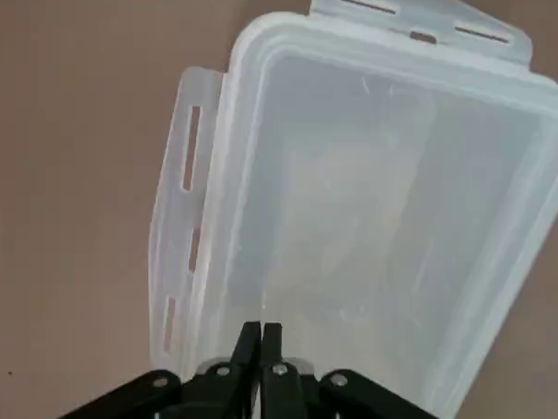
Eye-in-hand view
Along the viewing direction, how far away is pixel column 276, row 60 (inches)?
About 6.5 in.
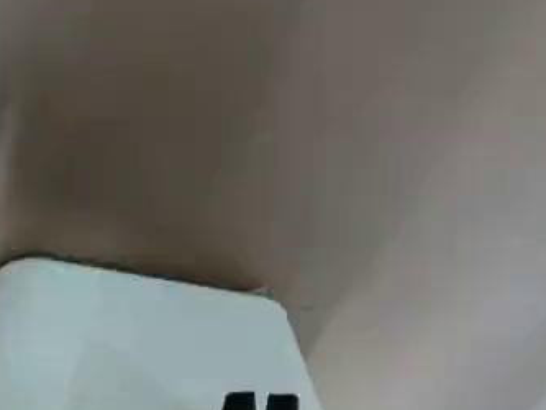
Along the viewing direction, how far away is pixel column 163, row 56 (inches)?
About 8.4 in.
